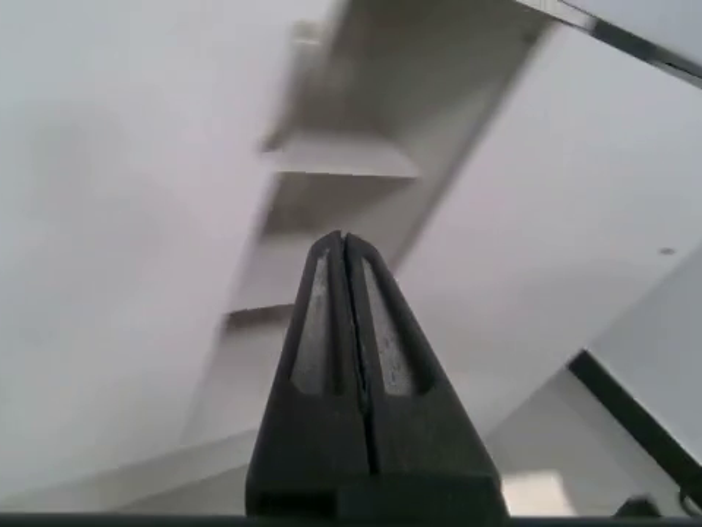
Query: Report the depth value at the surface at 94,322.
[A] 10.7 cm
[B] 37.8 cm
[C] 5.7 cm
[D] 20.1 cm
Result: [B]
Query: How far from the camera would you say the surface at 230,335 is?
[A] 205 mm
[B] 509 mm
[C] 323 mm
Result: [B]
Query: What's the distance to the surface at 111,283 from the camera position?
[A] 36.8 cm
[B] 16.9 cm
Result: [A]
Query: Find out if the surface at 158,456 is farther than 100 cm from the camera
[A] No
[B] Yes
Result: [A]
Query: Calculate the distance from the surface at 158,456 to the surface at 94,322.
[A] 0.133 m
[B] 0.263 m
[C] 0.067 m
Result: [B]
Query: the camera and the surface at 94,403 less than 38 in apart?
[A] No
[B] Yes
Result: [B]
